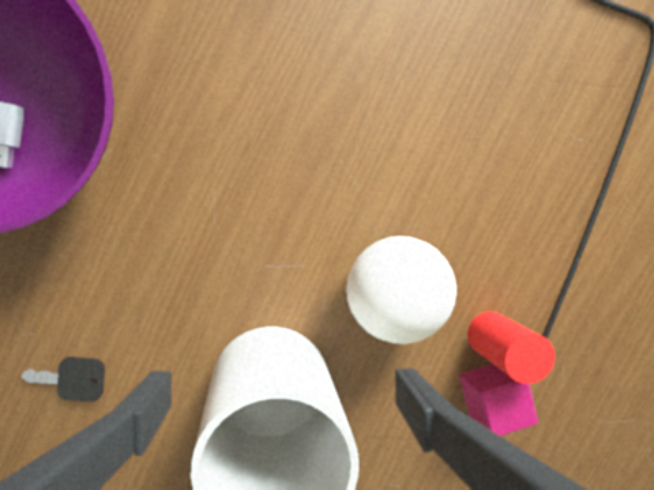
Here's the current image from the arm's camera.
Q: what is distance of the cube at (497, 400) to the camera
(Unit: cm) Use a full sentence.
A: Relative to the camera, the cube at (497, 400) sits at a depth of 26.9 cm.
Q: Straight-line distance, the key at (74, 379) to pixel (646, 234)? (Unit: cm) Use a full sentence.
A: Pixel (646, 234) lies at a distance from the key at (74, 379) of about 35.5 cm.
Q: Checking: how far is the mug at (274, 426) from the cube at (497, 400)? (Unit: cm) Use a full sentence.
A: The segment joining the mug at (274, 426) and the cube at (497, 400) has a length of 13.0 cm.
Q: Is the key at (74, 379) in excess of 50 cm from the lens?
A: no
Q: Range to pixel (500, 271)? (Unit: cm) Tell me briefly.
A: In camera coordinates, pixel (500, 271) has a depth of 29.1 cm.
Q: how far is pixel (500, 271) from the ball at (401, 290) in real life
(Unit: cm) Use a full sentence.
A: The distance separating the ball at (401, 290) and pixel (500, 271) is roughly 9.7 cm.
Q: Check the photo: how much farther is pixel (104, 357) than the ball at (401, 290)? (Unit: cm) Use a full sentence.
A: Relative to the ball at (401, 290), pixel (104, 357) is further back by 3.6 cm.
